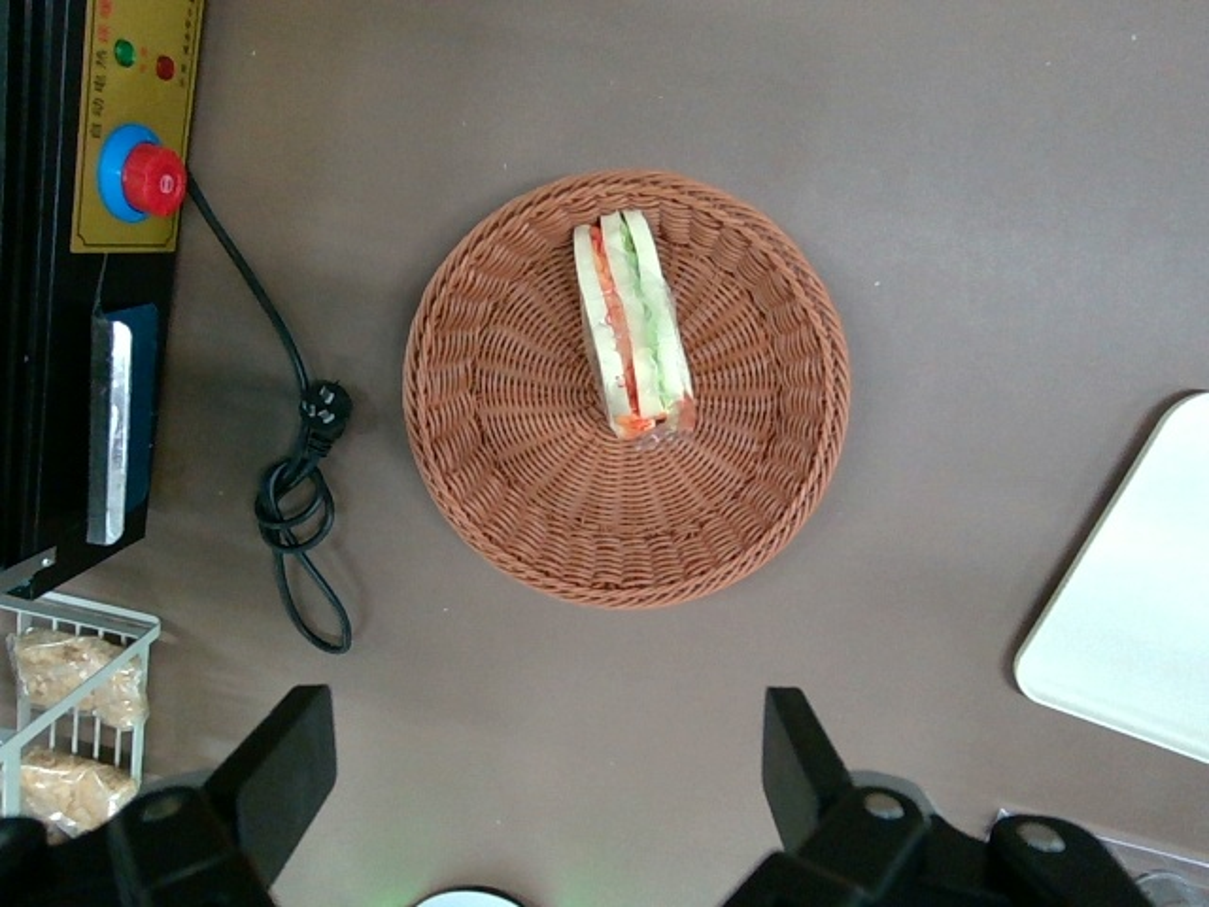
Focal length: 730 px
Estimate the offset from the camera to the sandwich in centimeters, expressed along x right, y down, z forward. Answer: (1.5, -8.0, 42.5)
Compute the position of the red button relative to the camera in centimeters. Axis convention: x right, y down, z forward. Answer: (-27.8, -17.3, 44.5)
